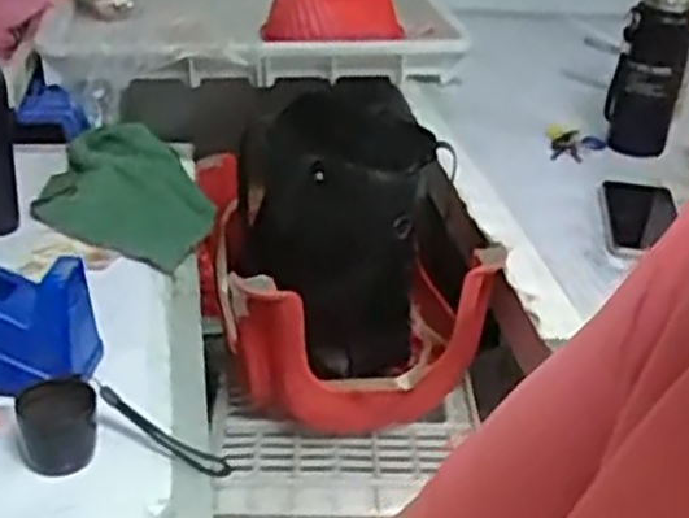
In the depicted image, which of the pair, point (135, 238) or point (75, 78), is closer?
point (135, 238)

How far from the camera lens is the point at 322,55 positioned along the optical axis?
1349mm

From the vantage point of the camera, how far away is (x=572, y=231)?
3.320 ft

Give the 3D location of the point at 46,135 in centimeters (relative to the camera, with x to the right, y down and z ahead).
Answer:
(-37.3, -15.4, 119.7)

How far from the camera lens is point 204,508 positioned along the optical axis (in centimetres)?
64.4

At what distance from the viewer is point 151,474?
0.661 metres

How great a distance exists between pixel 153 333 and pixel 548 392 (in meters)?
0.571

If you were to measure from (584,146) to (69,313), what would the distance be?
72.7 centimetres

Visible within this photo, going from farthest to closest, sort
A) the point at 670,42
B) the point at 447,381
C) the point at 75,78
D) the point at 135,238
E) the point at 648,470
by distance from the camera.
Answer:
the point at 75,78 → the point at 670,42 → the point at 135,238 → the point at 447,381 → the point at 648,470

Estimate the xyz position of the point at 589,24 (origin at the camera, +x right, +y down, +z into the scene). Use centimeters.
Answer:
(43.6, -41.8, 171.2)

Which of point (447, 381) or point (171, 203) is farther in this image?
point (171, 203)

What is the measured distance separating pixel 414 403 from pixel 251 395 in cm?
17.2

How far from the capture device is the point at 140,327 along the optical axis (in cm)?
82.8

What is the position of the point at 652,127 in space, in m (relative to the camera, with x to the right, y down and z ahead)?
(0.385, -0.164, 1.204)

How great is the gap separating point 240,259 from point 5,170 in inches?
13.30

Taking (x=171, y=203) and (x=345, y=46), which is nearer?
(x=171, y=203)

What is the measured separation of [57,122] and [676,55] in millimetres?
770

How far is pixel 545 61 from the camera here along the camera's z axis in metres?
1.480

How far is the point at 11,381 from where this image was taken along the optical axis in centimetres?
72.4

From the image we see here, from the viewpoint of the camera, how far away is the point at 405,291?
3.335 feet

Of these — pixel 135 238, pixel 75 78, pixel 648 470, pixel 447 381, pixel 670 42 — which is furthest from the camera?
pixel 75 78

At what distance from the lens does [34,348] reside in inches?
28.02

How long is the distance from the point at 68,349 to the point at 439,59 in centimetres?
81.1
